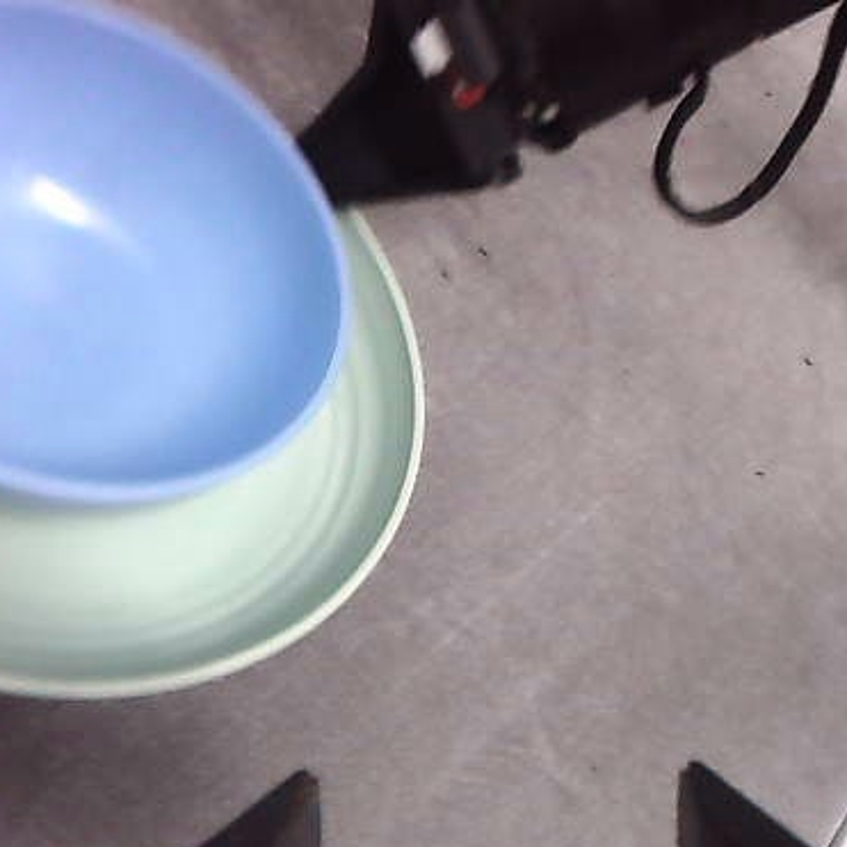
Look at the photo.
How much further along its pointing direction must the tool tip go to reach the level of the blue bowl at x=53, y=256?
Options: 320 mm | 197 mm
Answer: 197 mm
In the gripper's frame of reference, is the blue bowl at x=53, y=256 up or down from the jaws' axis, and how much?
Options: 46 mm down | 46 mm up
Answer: 46 mm up
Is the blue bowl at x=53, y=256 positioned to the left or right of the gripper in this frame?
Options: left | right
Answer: left
